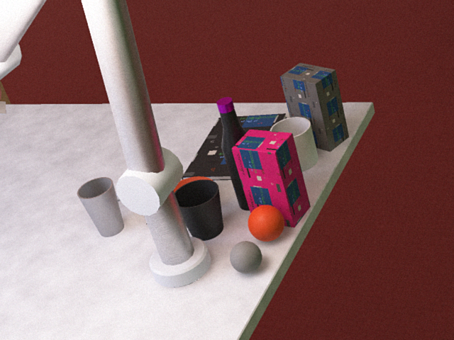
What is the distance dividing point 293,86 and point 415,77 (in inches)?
91.75

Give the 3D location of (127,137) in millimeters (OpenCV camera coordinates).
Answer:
(-159, -52, 1261)

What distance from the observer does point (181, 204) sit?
1.511 metres

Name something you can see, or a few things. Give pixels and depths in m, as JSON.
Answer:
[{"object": "cup", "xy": [204, 214], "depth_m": 1.458}, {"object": "ball", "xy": [245, 257], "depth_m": 1.350}]

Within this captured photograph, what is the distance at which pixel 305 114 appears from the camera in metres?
1.642

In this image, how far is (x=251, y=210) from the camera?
4.911ft

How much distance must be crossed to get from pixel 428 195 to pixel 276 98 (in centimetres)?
120.8

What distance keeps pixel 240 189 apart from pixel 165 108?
1.893 ft

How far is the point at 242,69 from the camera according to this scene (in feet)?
14.389

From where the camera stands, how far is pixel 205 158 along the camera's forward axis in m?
1.740

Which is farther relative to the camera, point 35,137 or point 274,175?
point 35,137

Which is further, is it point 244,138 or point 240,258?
point 244,138

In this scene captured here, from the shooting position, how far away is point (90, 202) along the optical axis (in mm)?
1538

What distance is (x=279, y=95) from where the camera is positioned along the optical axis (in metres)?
4.012

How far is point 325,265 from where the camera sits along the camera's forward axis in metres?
2.811

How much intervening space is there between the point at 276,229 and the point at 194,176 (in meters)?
0.332

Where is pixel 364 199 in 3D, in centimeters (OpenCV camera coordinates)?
(53.9, 11.5, 308.2)

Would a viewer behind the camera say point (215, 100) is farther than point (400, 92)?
Yes
